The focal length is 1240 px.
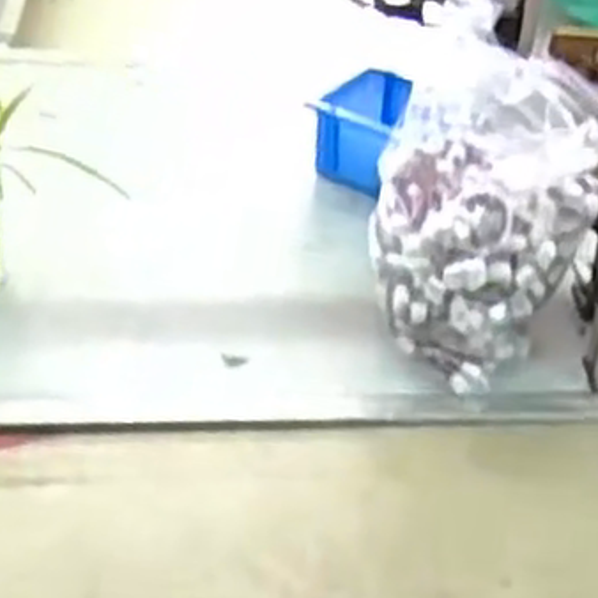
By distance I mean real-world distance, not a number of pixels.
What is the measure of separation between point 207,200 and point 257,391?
0.246 meters

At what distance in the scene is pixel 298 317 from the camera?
91.5 centimetres

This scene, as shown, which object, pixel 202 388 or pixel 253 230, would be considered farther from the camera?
pixel 253 230

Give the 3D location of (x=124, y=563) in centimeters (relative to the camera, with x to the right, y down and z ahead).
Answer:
(-10.1, 15.4, 73.9)

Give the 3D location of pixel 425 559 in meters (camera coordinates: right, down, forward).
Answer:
(0.077, 0.159, 0.753)

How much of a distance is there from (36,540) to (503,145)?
0.402 meters

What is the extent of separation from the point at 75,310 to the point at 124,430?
0.407 feet

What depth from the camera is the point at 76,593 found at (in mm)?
718

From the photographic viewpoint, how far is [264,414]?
2.807 ft

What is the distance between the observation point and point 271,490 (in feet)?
2.625

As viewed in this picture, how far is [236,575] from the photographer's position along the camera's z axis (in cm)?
73.1

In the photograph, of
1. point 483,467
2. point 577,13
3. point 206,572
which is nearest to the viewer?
point 206,572

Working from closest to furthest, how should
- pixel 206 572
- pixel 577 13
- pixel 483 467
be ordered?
pixel 206 572 → pixel 483 467 → pixel 577 13

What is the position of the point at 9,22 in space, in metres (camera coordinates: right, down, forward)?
(-0.295, -0.284, 1.302)

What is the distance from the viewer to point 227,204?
1.056 meters

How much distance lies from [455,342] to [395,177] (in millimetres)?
123

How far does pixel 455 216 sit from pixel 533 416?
0.147 metres

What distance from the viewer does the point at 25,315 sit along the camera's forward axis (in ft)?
3.021

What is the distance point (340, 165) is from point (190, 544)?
0.408m

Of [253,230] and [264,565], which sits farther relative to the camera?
[253,230]

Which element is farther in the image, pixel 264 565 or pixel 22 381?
pixel 22 381

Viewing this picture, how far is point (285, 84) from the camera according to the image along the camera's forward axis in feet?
4.528

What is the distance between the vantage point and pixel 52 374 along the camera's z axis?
2.830 feet
